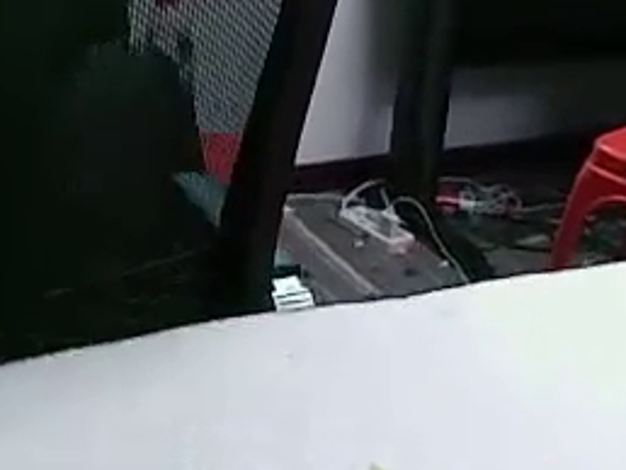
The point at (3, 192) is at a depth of 22.6 inches.
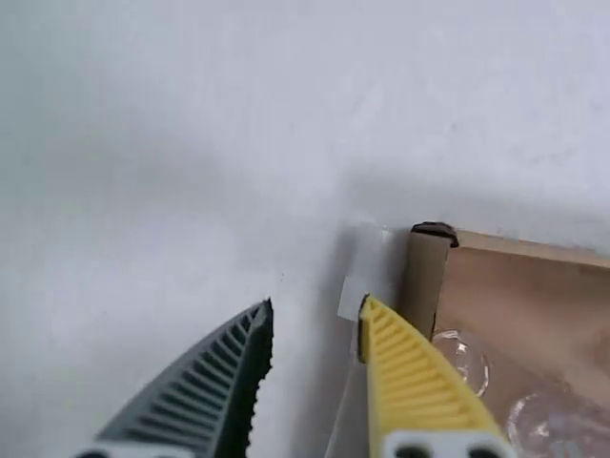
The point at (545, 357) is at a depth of 8.6 inches.
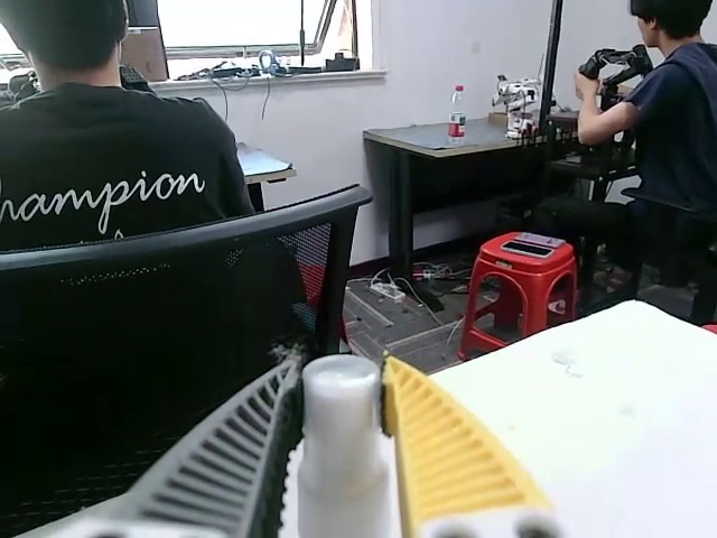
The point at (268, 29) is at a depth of 81.0 inches.
